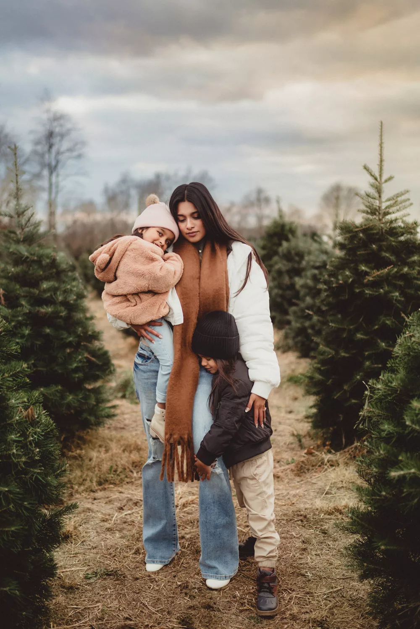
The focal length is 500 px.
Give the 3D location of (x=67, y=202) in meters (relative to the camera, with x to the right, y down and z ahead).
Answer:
(-8.83, -6.98, 30.89)

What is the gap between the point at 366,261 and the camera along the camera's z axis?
14.5 feet

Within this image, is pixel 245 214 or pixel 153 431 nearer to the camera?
pixel 153 431

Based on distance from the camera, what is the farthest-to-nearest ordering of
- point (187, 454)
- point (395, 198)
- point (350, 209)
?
point (350, 209) → point (395, 198) → point (187, 454)

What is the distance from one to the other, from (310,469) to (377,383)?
2.39 meters

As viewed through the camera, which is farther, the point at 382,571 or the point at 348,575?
the point at 348,575

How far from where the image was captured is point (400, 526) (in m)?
2.06

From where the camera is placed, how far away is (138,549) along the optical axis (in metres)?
3.22

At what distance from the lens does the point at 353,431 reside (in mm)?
4527

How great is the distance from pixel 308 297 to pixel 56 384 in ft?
14.8

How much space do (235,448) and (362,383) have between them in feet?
7.03

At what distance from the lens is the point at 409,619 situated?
198 cm

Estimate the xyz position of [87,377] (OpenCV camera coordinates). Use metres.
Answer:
(-1.13, 0.58, 4.59)

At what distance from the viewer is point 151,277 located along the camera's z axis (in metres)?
2.62

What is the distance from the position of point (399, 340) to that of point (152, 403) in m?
1.38

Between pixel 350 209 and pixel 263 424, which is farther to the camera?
pixel 350 209

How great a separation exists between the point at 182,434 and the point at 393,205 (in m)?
2.94

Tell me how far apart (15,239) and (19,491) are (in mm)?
3126

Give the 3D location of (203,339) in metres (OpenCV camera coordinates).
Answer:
(-0.04, 0.13, 2.60)

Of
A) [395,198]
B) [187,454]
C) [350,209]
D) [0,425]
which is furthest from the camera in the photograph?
[350,209]

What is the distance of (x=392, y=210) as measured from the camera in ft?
14.4

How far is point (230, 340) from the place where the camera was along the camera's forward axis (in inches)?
102

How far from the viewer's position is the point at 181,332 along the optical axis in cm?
269
